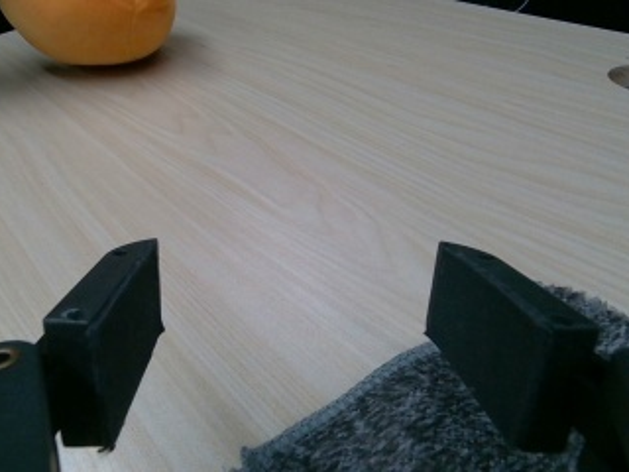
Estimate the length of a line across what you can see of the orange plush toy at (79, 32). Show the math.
Actual size ≈ 12.2 cm
Edges: (20, 32), (168, 32)
Size in the image = 168 − 20 = 148 px
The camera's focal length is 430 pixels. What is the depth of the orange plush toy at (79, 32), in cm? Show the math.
Distance from the camera = focal length × actual size / size in the image = 430 × 12.2 / 148 = 35.4 cm
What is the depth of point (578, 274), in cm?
19.4
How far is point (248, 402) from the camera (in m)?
0.164
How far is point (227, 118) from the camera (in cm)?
32.0
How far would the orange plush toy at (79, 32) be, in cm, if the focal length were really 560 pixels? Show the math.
Distance from the camera = focal length × actual size / size in the image = 560 × 12.2 / 148 = 46.2 cm
